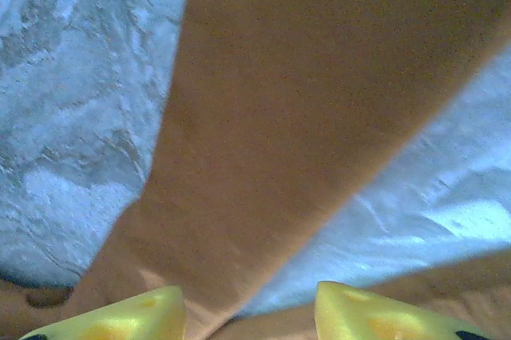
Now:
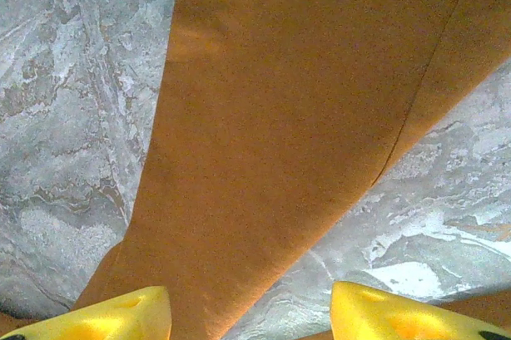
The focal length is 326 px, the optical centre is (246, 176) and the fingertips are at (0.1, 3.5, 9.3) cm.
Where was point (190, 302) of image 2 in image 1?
[217, 258]
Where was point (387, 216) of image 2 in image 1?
[453, 149]
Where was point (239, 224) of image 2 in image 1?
[270, 175]
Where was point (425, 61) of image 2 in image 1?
out of view
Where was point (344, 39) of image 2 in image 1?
out of view
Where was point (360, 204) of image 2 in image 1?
[420, 137]
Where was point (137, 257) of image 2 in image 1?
[156, 217]
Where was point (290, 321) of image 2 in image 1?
[331, 276]
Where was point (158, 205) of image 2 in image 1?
[179, 154]
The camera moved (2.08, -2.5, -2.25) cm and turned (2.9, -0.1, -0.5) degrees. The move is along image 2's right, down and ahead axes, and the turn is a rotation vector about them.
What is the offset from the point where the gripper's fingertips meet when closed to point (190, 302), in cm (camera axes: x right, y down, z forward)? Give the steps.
Same point in image 1: (217, 258)
Lens distortion: small
Corrected for the turn = (217, 258) rotated by (-2.9, 0.1, 0.5) degrees = (216, 276)
Shift in x = 216 - 190 = 26 px
Pixels from centre = 216 - 246 = -30 px
Depth = (focal length * move right - pixels from centre * move ahead) / shift = (326 * 2.08 - (-30) * (-2.25)) / 26 = (678.08 - 67.5) / 26 = 610.58 / 26 = 23.5 cm
Right of the camera = (x - centre x) * depth / focal length = (190 - 246) * 23.5 / 326 = -4.0 cm
Down from the camera = (y - centre y) * depth / focal length = (302 - 176) * 23.5 / 326 = 9.1 cm
From the fingertips = (right, down, depth) - fingertips = (-4.0, 9.1, 23.5) - (0.1, 3.5, 9.3) = (-4.1, 5.6, 14.2) cm
Would closing now pinch that exact spot? no
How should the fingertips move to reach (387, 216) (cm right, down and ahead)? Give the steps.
Same point in image 1: (453, 149)
Lens distortion: small
Corrected for the turn = (453, 149) rotated by (-2.9, 0.1, 0.5) degrees = (453, 167)
Shift in x = 453 - 387 = 66 px
Pixels from centre = 453 - 246 = 207 px
Depth = (focal length * move right - pixels from centre * move ahead) / shift = (326 * 2.08 - 207 * (-2.25)) / 66 = (678.08 - (-465.75)) / 66 = 1143.83 / 66 = 17.3 cm
Right of the camera = (x - centre x) * depth / focal length = (387 - 246) * 17.3 / 326 = 7.5 cm
Down from the camera = (y - centre y) * depth / focal length = (216 - 176) * 17.3 / 326 = 2.1 cm
From the fingertips = (right, down, depth) - fingertips = (7.5, 2.1, 17.3) - (0.1, 3.5, 9.3) = (7.4, -1.4, 8.0) cm
Would closing now pinch that exact spot? no
